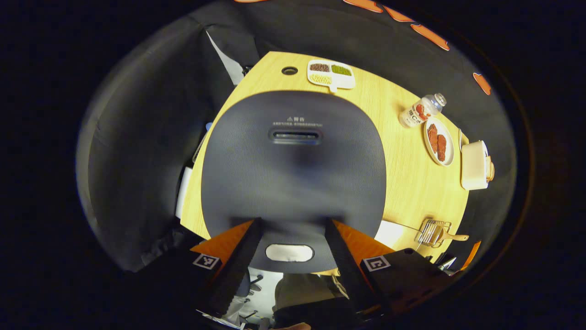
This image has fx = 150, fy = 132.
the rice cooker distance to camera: 0.165 m.
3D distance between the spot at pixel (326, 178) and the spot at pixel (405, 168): 0.334 m.
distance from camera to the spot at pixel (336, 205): 0.157 m.
